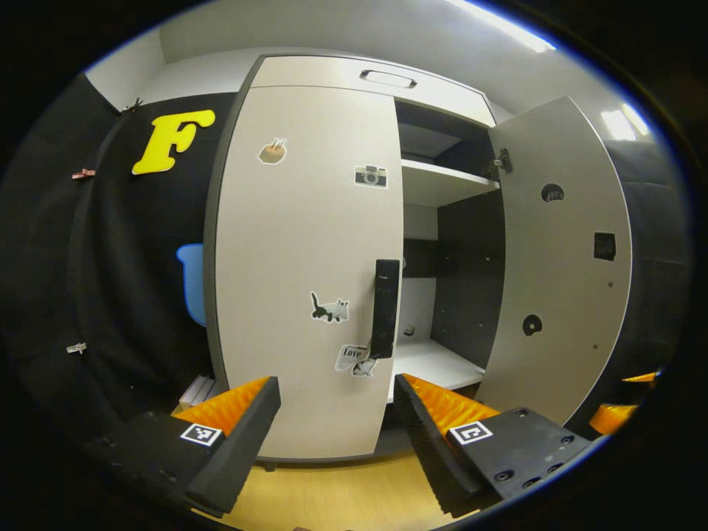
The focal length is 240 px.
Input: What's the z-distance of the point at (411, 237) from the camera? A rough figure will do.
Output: Around 68 cm
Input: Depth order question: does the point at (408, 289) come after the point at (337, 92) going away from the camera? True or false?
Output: True
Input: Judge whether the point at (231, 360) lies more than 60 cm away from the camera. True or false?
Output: False
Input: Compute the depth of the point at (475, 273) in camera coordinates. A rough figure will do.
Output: Around 51 cm
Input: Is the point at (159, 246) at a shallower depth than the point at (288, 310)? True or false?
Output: False
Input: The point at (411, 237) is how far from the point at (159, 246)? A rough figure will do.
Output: Around 79 cm
